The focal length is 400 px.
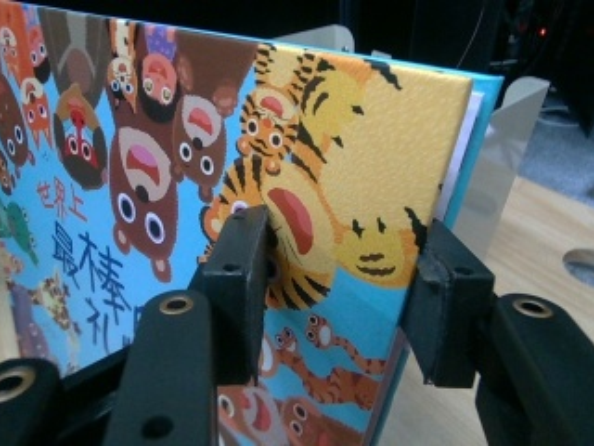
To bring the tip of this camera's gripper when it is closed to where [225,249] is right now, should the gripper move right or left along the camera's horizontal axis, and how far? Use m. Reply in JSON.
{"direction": "left", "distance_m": 0.020}

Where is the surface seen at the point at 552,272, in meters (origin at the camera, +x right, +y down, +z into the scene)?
(0.222, 0.043, 0.354)

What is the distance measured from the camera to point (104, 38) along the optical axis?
130 mm

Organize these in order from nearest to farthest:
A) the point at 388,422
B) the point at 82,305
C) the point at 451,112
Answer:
1. the point at 451,112
2. the point at 82,305
3. the point at 388,422

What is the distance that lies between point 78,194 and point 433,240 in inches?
6.31

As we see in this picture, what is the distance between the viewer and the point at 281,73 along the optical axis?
3.34 inches

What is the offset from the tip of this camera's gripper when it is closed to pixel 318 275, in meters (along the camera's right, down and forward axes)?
(-0.002, 0.006, -0.017)

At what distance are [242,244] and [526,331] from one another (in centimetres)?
5.0

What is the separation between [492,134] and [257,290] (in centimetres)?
20.3

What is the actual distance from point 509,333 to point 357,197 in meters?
0.04

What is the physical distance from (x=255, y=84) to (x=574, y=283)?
0.36m

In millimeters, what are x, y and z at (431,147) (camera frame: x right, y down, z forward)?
(23, -13, 70)

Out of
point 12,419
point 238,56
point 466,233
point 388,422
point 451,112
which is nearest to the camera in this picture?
point 12,419

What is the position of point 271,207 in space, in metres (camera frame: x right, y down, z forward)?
(-0.006, -0.004, 0.098)

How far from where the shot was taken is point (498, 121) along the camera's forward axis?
0.23 meters

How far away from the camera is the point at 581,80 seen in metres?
1.54

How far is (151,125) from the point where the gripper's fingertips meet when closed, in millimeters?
64

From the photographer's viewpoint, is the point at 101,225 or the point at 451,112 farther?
the point at 101,225

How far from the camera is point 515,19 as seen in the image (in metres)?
1.63

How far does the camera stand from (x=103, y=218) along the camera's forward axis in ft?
0.56

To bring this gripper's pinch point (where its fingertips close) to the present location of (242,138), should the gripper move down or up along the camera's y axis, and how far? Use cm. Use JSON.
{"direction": "up", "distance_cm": 2.7}

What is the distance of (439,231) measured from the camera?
86 mm

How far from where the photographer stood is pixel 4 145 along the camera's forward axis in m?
0.22

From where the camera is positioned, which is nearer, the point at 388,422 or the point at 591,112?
the point at 388,422

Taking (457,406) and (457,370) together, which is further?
(457,406)

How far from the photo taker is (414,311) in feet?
0.27

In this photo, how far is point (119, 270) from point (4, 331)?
0.25m
